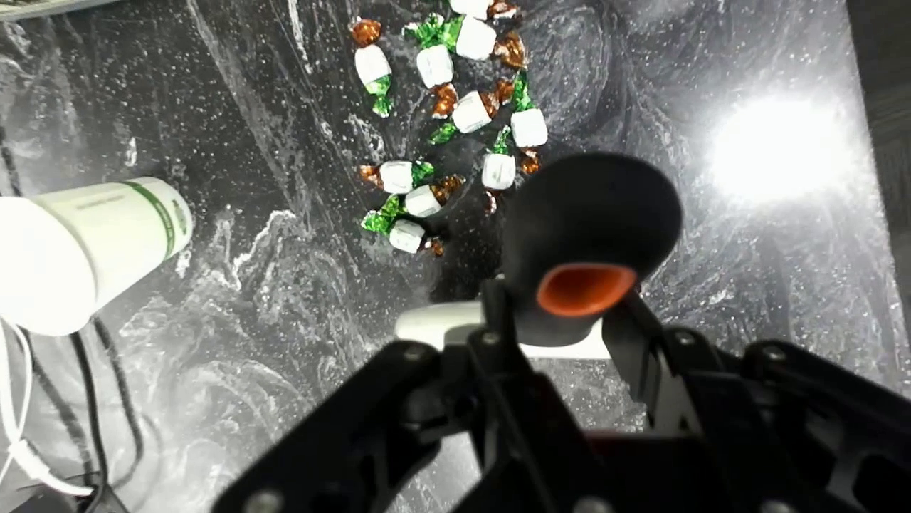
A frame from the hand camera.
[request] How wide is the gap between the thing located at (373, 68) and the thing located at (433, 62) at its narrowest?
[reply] roughly 0.6 in
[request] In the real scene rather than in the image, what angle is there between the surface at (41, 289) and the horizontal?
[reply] roughly 5°
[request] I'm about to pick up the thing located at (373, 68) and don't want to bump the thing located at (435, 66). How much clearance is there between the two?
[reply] roughly 0.7 in
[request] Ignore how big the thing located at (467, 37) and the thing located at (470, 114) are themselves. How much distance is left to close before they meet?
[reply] roughly 0.8 in
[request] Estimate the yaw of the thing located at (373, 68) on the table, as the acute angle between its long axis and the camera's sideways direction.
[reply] roughly 73°
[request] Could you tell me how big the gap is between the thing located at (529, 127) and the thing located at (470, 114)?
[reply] roughly 0.5 in
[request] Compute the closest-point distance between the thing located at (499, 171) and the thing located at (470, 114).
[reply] roughly 0.7 in
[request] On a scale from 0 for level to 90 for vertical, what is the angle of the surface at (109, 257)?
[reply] roughly 79°
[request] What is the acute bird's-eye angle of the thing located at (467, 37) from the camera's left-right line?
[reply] roughly 13°
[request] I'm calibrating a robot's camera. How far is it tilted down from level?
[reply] roughly 65°
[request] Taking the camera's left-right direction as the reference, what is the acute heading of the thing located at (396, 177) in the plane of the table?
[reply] roughly 1°
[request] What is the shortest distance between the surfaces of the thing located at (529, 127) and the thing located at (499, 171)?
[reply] roughly 0.4 in
